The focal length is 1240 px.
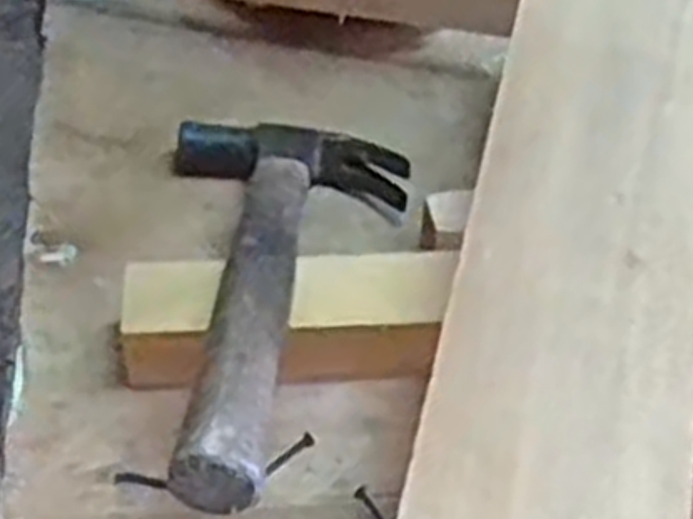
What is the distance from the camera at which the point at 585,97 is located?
1.880 ft

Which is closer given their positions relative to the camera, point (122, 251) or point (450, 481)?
point (450, 481)

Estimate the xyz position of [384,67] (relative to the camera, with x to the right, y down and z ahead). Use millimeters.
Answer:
(24, -123, 797)

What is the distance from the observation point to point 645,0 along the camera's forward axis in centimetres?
61.2

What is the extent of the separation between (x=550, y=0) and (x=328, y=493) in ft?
0.864

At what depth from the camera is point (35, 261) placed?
2.203 feet

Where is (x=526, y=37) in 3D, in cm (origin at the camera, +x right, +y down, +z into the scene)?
(8.6, -10.7, 60.1)

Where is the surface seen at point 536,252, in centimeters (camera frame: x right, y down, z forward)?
(7.9, -0.3, 52.0)

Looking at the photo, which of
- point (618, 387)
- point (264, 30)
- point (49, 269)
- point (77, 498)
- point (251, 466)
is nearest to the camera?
point (251, 466)

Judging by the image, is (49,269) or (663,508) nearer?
(663,508)

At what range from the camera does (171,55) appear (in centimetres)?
78.9

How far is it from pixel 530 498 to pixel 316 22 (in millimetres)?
425

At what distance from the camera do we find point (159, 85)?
766mm

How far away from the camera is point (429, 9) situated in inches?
29.27

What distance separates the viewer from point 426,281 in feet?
1.958

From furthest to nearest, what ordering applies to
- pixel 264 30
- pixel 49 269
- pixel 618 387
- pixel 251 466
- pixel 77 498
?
pixel 264 30, pixel 49 269, pixel 77 498, pixel 618 387, pixel 251 466

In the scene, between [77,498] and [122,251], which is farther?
[122,251]

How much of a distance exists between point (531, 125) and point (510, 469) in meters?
0.176

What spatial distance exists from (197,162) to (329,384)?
171 millimetres

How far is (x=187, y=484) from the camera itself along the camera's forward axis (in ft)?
1.427

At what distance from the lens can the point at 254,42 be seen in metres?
0.814

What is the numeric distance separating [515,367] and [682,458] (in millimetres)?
69

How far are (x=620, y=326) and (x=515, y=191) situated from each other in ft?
0.269
